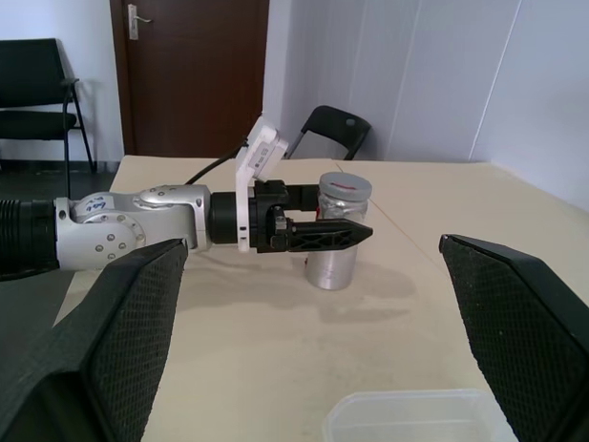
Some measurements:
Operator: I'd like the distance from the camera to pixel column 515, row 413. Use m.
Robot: 0.072
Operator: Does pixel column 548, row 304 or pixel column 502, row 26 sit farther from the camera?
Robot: pixel column 502, row 26
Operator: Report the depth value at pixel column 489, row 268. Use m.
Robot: 0.081
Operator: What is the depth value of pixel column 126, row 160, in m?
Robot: 0.597
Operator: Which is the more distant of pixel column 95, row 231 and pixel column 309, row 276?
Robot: pixel column 309, row 276
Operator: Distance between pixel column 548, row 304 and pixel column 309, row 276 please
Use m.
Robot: 0.317
